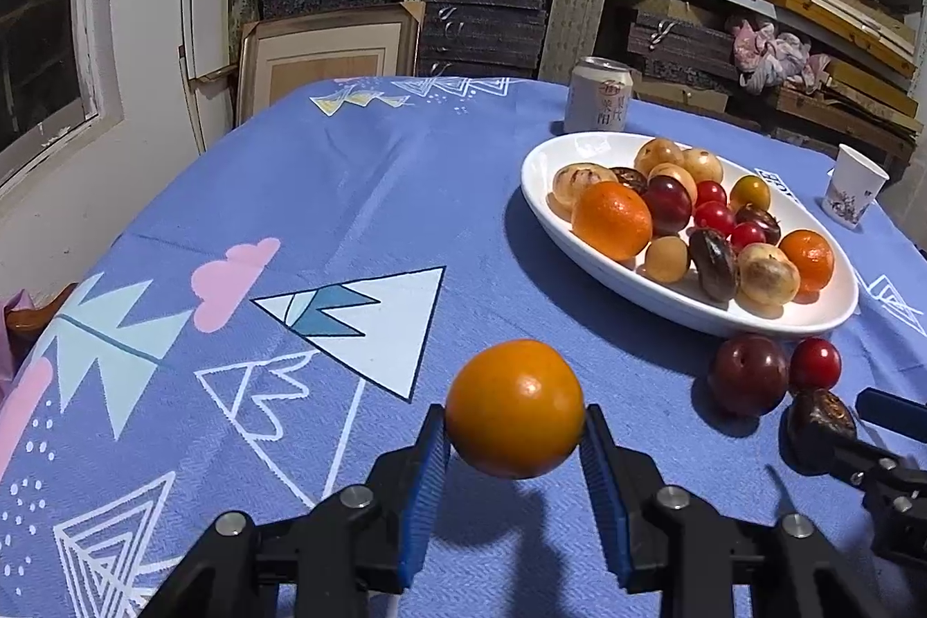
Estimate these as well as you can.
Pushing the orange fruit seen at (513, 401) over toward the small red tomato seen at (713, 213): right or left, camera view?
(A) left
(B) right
B
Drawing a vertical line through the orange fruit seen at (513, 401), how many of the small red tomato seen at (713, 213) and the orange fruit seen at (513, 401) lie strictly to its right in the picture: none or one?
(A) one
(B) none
A
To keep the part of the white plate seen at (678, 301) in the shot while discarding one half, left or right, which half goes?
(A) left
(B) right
A
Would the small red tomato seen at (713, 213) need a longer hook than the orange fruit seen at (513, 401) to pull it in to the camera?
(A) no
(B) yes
B
